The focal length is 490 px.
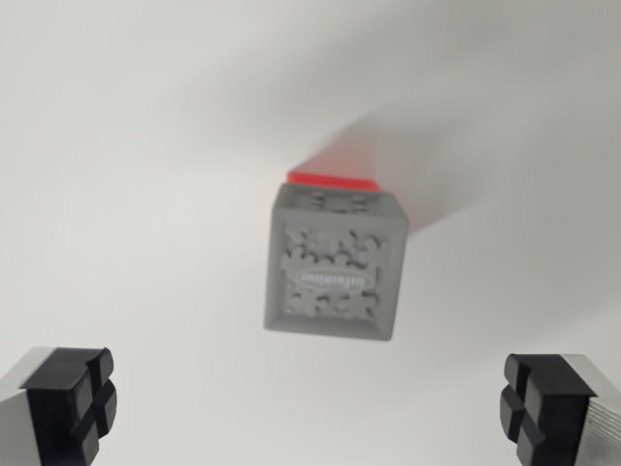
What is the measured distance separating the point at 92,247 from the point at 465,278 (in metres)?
0.23

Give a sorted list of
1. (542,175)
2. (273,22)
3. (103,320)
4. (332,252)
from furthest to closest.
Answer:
(103,320)
(542,175)
(273,22)
(332,252)

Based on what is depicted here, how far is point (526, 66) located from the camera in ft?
0.90

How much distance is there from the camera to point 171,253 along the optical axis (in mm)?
306

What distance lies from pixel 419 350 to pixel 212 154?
0.597 feet

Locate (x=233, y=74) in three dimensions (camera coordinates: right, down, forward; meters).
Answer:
(-0.047, -0.090, 0.275)

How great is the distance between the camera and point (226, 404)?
0.34 meters

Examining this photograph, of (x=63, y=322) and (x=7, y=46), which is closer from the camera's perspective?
(x=7, y=46)

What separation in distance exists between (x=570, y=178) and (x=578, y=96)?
4.6cm

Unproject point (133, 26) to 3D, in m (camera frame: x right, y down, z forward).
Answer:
(-0.100, -0.113, 0.269)

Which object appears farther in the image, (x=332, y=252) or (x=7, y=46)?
(x=7, y=46)

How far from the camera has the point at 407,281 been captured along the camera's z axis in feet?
1.02

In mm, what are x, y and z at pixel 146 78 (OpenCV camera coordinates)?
(-96, -87, 276)

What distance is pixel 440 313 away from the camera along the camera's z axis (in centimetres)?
31.6

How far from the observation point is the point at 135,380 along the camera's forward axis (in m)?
0.33

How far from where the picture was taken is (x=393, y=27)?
0.27 m

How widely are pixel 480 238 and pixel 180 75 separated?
200mm

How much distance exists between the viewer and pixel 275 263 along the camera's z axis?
0.20m

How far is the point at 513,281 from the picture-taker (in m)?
0.31

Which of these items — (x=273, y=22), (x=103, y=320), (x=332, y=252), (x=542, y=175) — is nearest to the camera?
(x=332, y=252)

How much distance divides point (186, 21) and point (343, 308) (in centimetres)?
18.0

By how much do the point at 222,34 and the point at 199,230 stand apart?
113 mm
